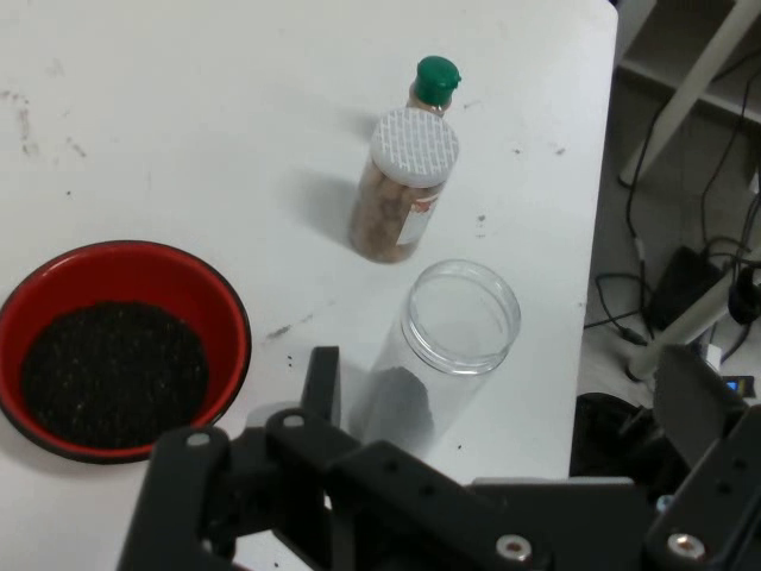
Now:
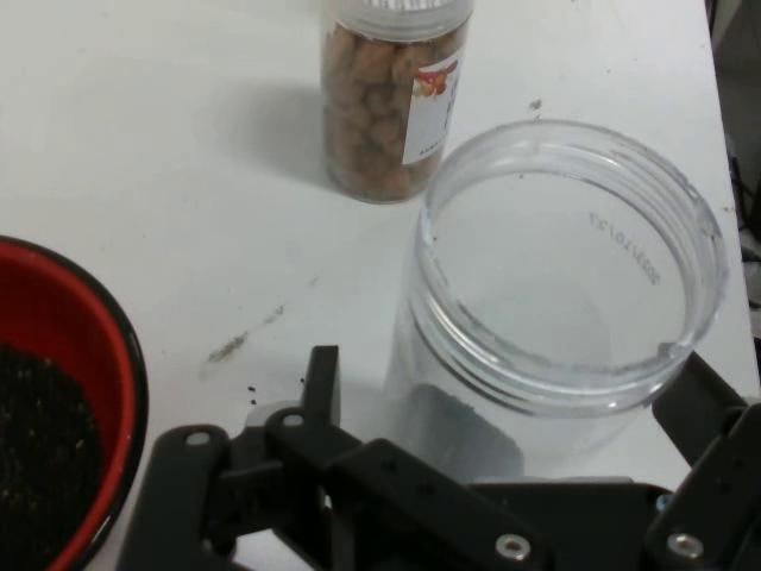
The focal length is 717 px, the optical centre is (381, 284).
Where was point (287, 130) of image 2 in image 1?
[327, 206]
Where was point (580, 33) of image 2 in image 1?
[518, 176]
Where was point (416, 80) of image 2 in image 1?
[413, 204]
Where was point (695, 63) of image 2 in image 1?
[584, 209]
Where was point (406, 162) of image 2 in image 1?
[398, 243]
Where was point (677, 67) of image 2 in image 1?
[572, 209]
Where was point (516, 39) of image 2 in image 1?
[477, 173]
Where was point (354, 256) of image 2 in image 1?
[358, 292]
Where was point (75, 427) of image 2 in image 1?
[196, 359]
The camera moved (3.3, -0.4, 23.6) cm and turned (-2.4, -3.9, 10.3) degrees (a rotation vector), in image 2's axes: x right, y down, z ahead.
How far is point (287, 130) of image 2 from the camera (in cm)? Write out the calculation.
Match in image 1: (327, 206)
Lens distortion: small
Corrected for the turn = (327, 206) rotated by (2.4, 3.9, -10.3) degrees = (360, 183)
Shift in x = 360 − 287 = 73 px
Pixels from centre = 360 − 381 = -21 px
Depth = (focal length × move right − pixels from centre × move ahead) / shift = (717 × 3.3 − (-21) × 23.6) / 73 = (2366.1 − (-495.6)) / 73 = 2861.7 / 73 = 39.2 cm
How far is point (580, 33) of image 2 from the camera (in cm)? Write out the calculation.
Match in image 1: (518, 176)
Lens distortion: small
Corrected for the turn = (518, 176) rotated by (2.4, 3.9, -10.3) degrees = (545, 116)
Shift in y = 116 − 33 = 83 px
Pixels from centre = 116 − 284 = -168 px
Depth = (focal length × move down − pixels from centre × move ahead) / shift = (717 × (-0.4) − (-168) × 23.6) / 83 = (-286.8 − (-3964.8)) / 83 = 3678 / 83 = 44.3 cm
